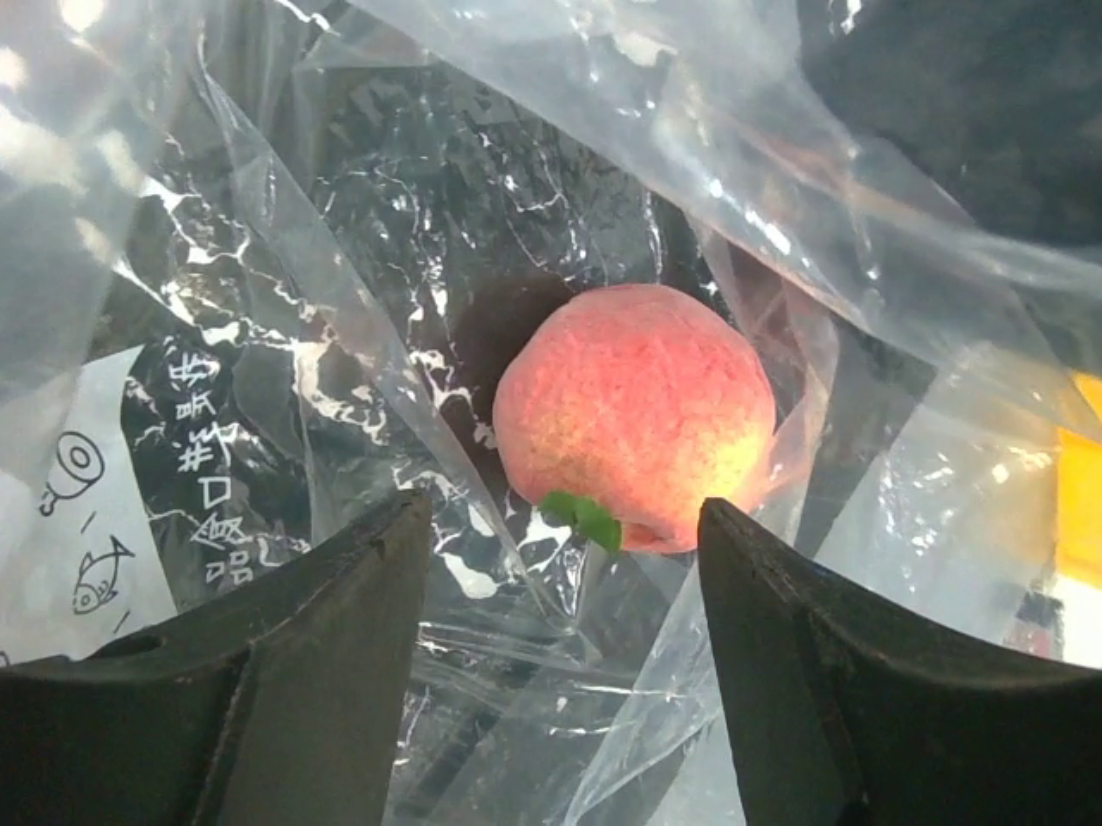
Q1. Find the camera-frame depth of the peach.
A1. 181 mm.

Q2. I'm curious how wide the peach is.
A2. 70 mm.

